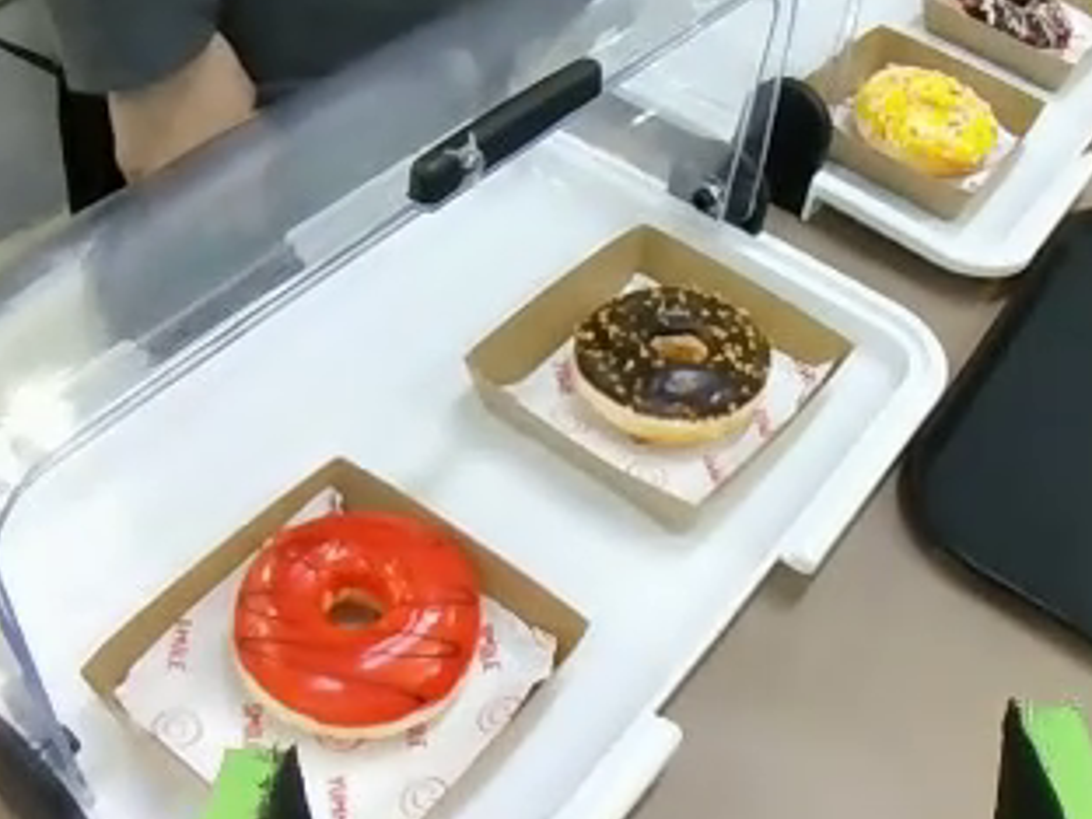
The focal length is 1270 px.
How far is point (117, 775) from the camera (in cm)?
40.7
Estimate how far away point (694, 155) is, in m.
0.66
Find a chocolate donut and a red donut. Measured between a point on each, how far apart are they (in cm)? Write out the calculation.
Chocolate donut: pixel (673, 358), depth ≈ 58.4 cm
Red donut: pixel (362, 603), depth ≈ 47.3 cm
Offset across the image ≈ 15.7 cm
Depth offset = 58.4 - 47.3 = 11.1 cm
Total distance = √(offset across the image² + depth offset²) = √(15.7² + 11.1²) = 19.2 cm
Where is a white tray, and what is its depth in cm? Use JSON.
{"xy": [355, 372], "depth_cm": 59.3}
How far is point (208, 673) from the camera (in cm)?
45.8
